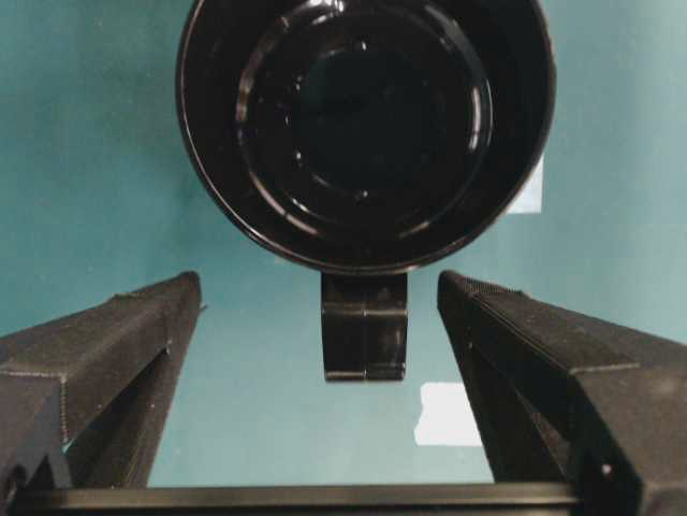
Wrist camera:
The Euclidean distance from the surface at (x=465, y=149) to the surface at (x=519, y=137) measures 0.033 metres.
From the lens, the surface at (x=465, y=149) is about 0.175 metres away.
The camera sees the surface at (x=601, y=314) at a depth of 0.193 metres.
